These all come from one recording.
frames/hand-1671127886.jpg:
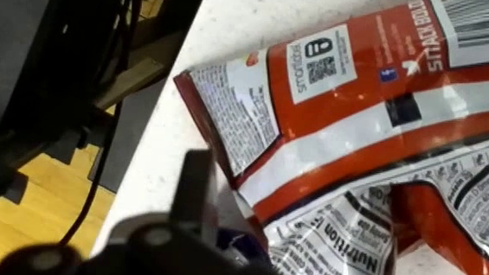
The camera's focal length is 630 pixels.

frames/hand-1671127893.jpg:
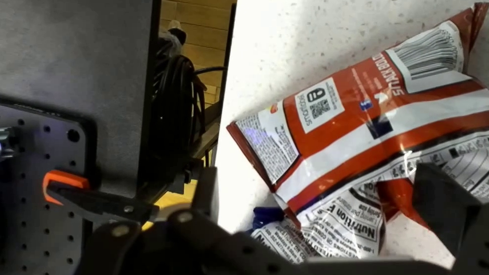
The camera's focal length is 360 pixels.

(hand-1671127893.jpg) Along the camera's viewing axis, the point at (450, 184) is 0.13 m out.
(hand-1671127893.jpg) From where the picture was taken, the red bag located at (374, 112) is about 0.18 m away.
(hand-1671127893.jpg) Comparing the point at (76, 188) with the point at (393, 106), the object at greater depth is the point at (76, 188).
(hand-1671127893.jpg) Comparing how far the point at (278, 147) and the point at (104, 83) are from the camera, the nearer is the point at (278, 147).
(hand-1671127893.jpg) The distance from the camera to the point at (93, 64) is 0.31 m.
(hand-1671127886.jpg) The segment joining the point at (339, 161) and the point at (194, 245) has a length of 0.11 m.
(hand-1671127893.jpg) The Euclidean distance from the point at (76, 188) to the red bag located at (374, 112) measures 0.26 m.
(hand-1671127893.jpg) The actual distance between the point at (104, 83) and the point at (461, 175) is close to 0.27 m.
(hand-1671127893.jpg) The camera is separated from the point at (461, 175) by 0.17 m.
